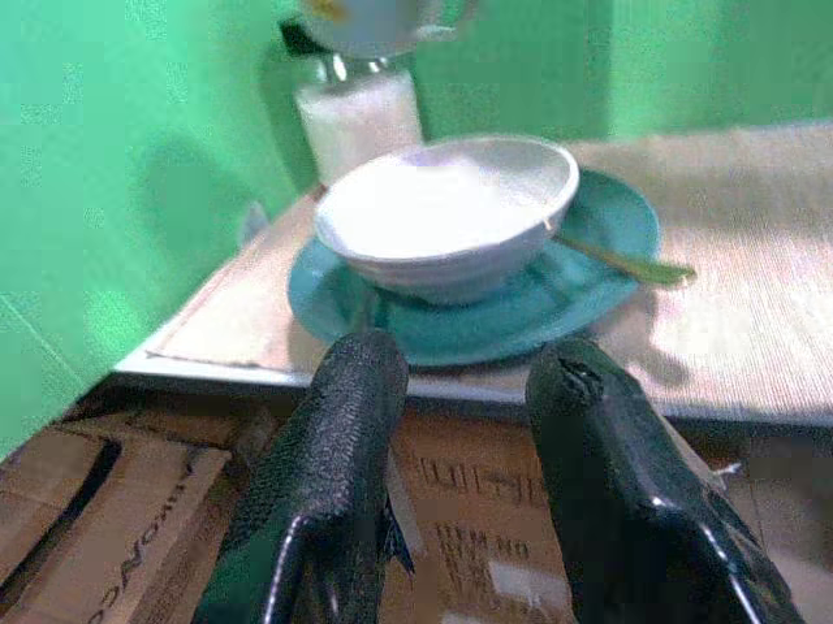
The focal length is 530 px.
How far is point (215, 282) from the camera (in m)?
0.412
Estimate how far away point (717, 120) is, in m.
0.457
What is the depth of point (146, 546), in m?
0.441
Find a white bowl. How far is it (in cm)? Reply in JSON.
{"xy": [437, 220], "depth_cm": 36.0}
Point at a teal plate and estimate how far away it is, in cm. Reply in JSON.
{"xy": [565, 289], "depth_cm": 29.4}
